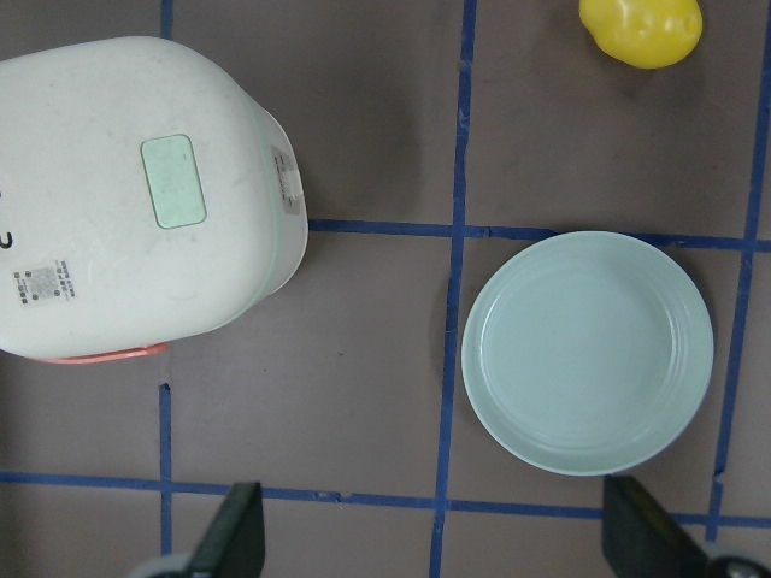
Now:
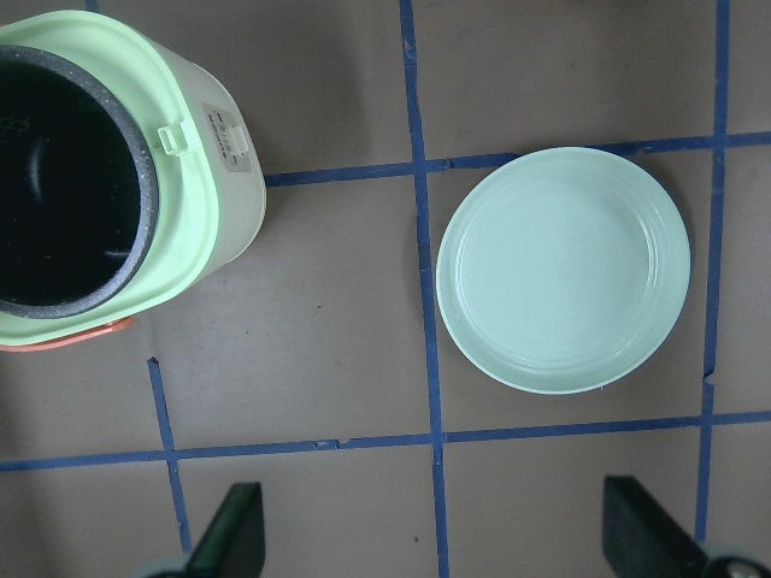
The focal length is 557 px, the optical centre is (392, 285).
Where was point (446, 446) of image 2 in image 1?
[448, 513]
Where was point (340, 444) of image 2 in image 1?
[341, 498]
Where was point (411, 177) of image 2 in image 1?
[449, 240]
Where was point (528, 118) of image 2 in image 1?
[568, 199]
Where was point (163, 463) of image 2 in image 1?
[157, 493]
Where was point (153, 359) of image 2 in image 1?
[166, 386]
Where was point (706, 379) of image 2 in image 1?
[716, 478]
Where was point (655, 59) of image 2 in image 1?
[696, 160]
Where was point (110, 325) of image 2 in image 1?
[145, 348]
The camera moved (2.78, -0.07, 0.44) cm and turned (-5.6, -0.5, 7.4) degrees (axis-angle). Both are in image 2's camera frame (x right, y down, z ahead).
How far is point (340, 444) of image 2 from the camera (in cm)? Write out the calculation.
In image 1: (341, 498)
Lens distortion: small
Corrected for the turn = (341, 498) rotated by (5.6, 0.5, -7.4) degrees = (371, 442)
Disparity in x = 371 − 340 = 31 px
Pixels from centre = 371 − 392 = -21 px
Depth = (focal length × move right − pixels from centre × move ahead) / disparity = (557 × 2.78 − (-21) × 0.44) / 31 = (1548.46 − (-9.24)) / 31 = 1557.7 / 31 = 50.2 cm
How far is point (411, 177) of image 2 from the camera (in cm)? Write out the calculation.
In image 1: (449, 240)
Lens distortion: small
Corrected for the turn = (449, 240) rotated by (5.6, 0.5, -7.4) degrees = (445, 177)
Disparity in x = 445 − 411 = 34 px
Pixels from centre = 445 − 392 = 53 px
Depth = (focal length × move right − pixels from centre × move ahead) / disparity = (557 × 2.78 − 53 × 0.44) / 34 = (1548.46 − 23.32) / 34 = 1525.14 / 34 = 44.9 cm
